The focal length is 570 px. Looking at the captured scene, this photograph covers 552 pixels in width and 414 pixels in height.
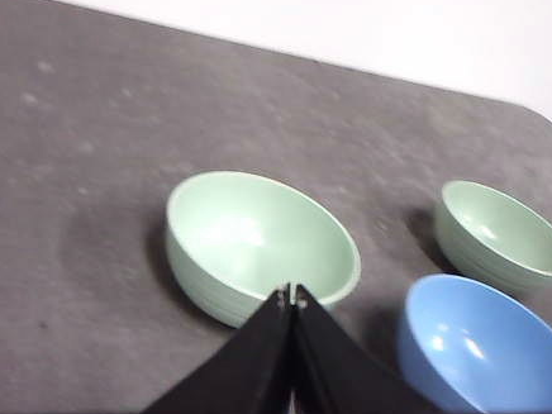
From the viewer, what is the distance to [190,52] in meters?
0.754

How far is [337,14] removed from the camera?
34.84 inches

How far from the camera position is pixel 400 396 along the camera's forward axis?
0.273 feet

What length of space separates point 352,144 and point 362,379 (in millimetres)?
632

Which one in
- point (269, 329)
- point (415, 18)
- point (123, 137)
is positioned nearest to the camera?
point (269, 329)

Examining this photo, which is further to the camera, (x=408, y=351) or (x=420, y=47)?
(x=420, y=47)

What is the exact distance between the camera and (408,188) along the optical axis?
0.670 m

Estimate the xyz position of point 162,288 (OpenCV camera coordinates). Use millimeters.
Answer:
(-77, 55, 395)

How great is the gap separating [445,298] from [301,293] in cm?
32.8

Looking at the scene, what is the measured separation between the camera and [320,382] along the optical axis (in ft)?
0.289

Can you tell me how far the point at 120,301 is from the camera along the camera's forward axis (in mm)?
370

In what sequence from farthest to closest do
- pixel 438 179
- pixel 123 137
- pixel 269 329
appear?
1. pixel 438 179
2. pixel 123 137
3. pixel 269 329

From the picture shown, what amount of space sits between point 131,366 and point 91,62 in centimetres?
39.7

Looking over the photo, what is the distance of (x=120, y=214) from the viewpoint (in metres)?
0.441

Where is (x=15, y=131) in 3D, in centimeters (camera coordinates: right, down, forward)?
(-21.1, -6.2, 47.4)

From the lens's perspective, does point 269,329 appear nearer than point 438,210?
Yes

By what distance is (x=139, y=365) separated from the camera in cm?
33.8

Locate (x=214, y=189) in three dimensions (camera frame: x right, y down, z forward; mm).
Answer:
(-45, -13, 424)

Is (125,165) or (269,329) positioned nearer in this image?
(269,329)

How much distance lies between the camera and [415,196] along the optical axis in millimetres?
659

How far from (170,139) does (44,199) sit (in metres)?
0.159

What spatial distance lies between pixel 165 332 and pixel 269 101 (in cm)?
41.4

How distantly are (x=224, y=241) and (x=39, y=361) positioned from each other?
159 mm
